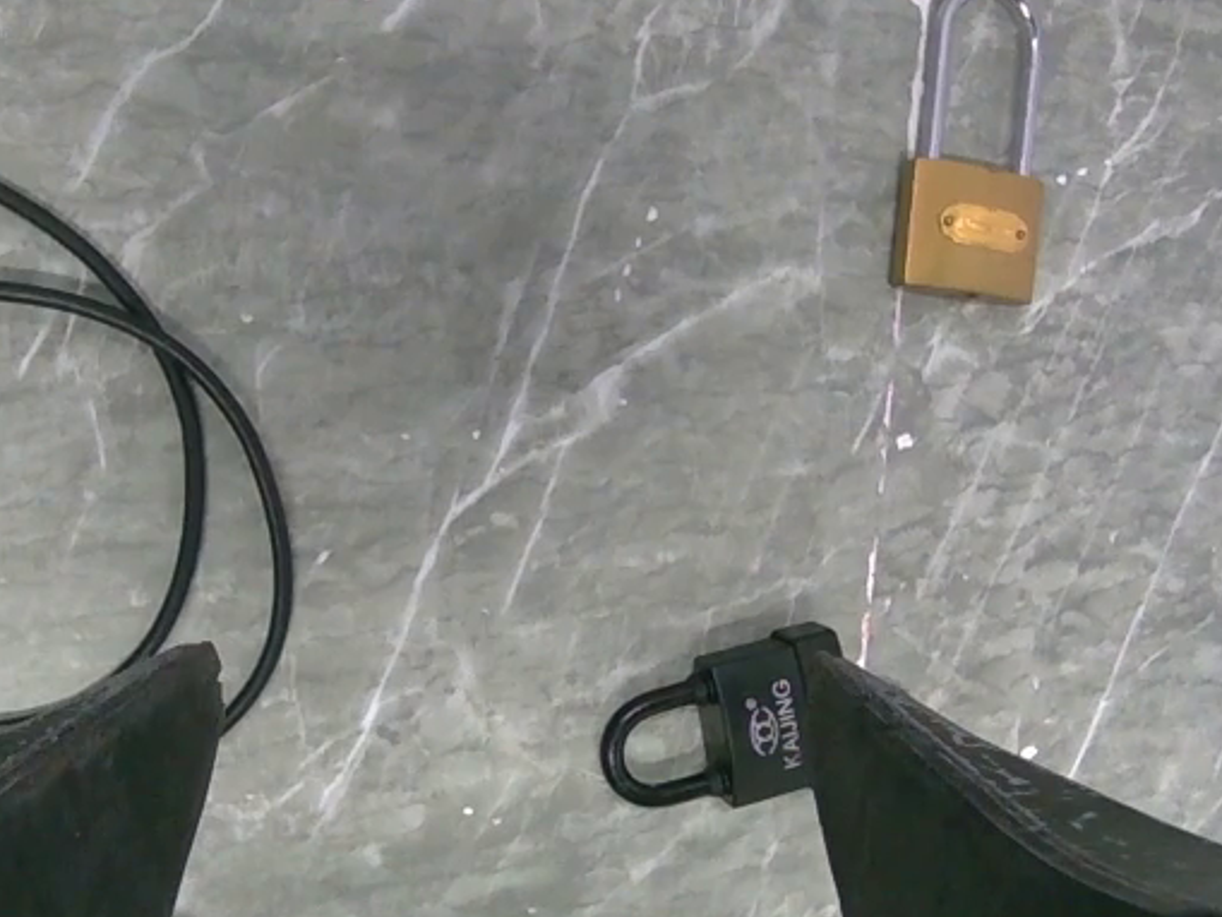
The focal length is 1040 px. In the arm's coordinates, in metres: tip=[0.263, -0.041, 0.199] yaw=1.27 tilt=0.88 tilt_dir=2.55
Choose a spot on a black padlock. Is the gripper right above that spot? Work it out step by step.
Black padlock: at (743, 690)
Spot straight below the gripper: (340, 574)
Error right in the image: about 0.131 m
Error up in the image: about -0.039 m
Image right, in the arm's axes = (cos(yaw), sin(yaw)) = (cos(1.27), sin(1.27)) = (0.296, 0.955)
Image up, in the arm's axes = (-sin(yaw), cos(yaw)) = (-0.955, 0.296)
Move = error right * image right + error up * image up = 0.131 * (0.296, 0.955) + (-0.039) * (-0.955, 0.296) = (0.076, 0.114) m
New position = tip + move = (0.263, -0.041) + (0.076, 0.114) = (0.339, 0.073) m
Distance to move = sqrt(0.076^2 + 0.114^2) = 0.137 m
Lined up (within 0.02 m)? 0.137 >= 0.02, so no
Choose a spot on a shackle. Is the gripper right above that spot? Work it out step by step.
Shackle: at (1031, 34)
Spot straight below the gripper: (340, 574)
Error right in the image: about 0.254 m
Error up in the image: about 0.200 m
Image right, in the arm's axes = (cos(yaw), sin(yaw)) = (cos(1.27), sin(1.27)) = (0.296, 0.955)
Image up, in the arm's axes = (-sin(yaw), cos(yaw)) = (-0.955, 0.296)
Move = error right * image right + error up * image up = 0.254 * (0.296, 0.955) + 0.200 * (-0.955, 0.296) = (-0.116, 0.302) m
New position = tip + move = (0.263, -0.041) + (-0.116, 0.302) = (0.147, 0.261) m
Distance to move = sqrt((-0.116)^2 + 0.302^2) = 0.324 m
Lined up (within 0.02 m)? 0.324 >= 0.02, so no
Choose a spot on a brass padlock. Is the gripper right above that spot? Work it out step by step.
Brass padlock: at (968, 226)
Spot straight below the gripper: (340, 574)
Error right in the image: about 0.218 m
Error up in the image: about 0.123 m
Image right, in the arm's axes = (cos(yaw), sin(yaw)) = (cos(1.27), sin(1.27)) = (0.296, 0.955)
Image up, in the arm's axes = (-sin(yaw), cos(yaw)) = (-0.955, 0.296)
Move = error right * image right + error up * image up = 0.218 * (0.296, 0.955) + 0.123 * (-0.955, 0.296) = (-0.053, 0.245) m
New position = tip + move = (0.263, -0.041) + (-0.053, 0.245) = (0.210, 0.204) m
Distance to move = sqrt((-0.053)^2 + 0.245^2) = 0.251 m
Lined up (within 0.02 m)? 0.251 >= 0.02, so no
